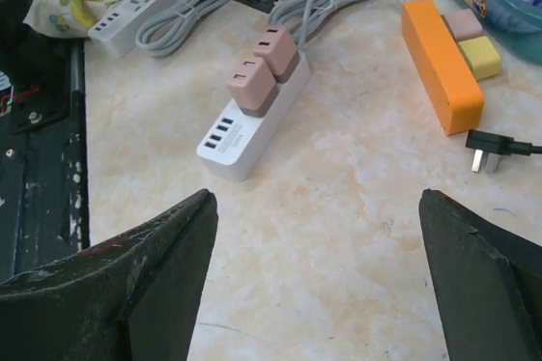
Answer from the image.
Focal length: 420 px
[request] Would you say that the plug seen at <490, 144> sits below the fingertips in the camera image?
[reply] No.
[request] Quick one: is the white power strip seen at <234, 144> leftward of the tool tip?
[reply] yes
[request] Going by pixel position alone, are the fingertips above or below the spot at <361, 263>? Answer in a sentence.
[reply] In the 2D image, the fingertips are above the spot at <361, 263>.
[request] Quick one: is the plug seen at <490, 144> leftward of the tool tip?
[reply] no
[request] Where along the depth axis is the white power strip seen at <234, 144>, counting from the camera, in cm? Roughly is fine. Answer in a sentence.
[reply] The white power strip seen at <234, 144> lies at roughly 40 cm from the camera.
